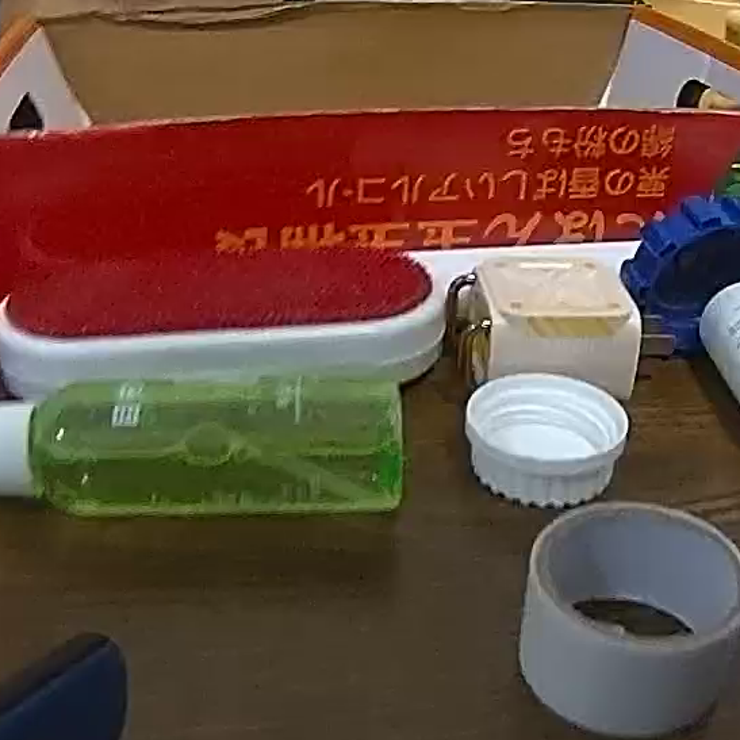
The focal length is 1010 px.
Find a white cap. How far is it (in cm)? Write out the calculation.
Pixel: (544, 440)
Endpoints: (464, 432), (623, 450)
Size in pixels = sqrt((623 - 464)^2 + (450 - 432)^2) = 160 px
Real size: about 3.9 cm
Depth = focal length * real size / size in pixels = 1010 * 3.9 / 160 = 24.6 cm
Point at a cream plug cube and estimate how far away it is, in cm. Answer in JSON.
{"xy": [549, 319], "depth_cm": 27.1}
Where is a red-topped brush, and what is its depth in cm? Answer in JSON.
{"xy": [215, 319], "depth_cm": 27.1}
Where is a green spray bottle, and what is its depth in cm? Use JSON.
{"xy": [215, 445], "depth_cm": 22.4}
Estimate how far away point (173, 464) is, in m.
0.224
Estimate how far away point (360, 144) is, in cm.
30.4
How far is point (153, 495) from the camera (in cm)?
22.7
